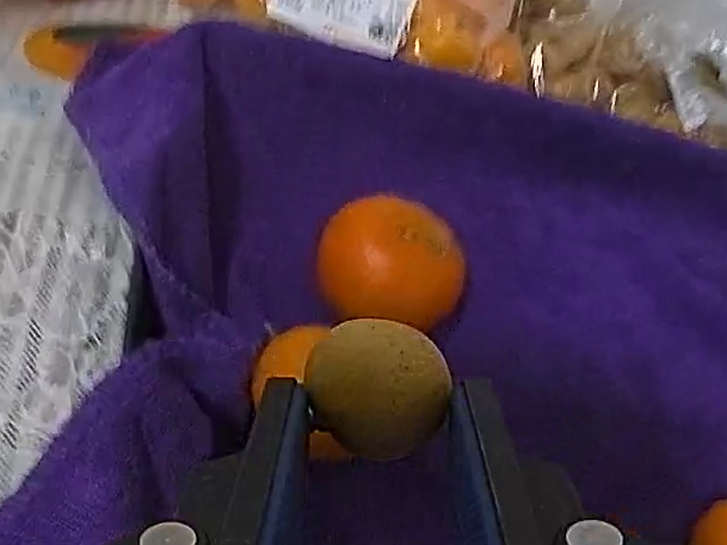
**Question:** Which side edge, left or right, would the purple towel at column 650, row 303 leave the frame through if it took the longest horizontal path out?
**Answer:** left

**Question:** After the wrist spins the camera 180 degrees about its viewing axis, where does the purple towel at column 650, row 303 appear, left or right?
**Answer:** left

